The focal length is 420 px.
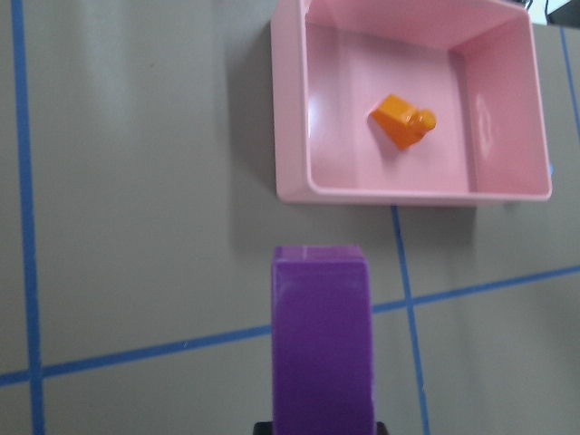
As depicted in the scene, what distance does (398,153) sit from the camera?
0.543m

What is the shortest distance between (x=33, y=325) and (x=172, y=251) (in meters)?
0.134

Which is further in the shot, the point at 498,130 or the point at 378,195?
the point at 498,130

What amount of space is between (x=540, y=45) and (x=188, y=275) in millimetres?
672

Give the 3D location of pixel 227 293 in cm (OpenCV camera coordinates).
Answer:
(-6.6, 7.6, 43.8)

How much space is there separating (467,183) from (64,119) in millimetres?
496

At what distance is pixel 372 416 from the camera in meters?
0.126

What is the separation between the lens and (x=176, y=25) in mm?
456

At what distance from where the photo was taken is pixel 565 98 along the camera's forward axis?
697 mm

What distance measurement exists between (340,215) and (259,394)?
0.714 ft

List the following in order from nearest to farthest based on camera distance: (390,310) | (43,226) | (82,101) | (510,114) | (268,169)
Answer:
(43,226) < (82,101) < (268,169) < (390,310) < (510,114)

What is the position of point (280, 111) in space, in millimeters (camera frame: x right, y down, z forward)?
(-11, -118, 455)

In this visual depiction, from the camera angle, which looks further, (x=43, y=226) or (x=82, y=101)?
(x=82, y=101)

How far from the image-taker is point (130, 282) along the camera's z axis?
15.89 inches

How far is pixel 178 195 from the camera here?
1.418ft

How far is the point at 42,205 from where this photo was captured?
15.11 inches

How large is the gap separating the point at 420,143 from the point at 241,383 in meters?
0.371

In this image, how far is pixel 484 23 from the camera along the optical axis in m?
0.543

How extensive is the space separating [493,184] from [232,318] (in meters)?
0.390

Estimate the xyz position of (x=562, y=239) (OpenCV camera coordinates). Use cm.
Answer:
(41.9, 3.0, 64.8)

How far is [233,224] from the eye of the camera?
1.477 feet

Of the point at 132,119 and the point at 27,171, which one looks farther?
the point at 132,119

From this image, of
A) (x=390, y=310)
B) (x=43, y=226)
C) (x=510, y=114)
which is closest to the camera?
(x=43, y=226)
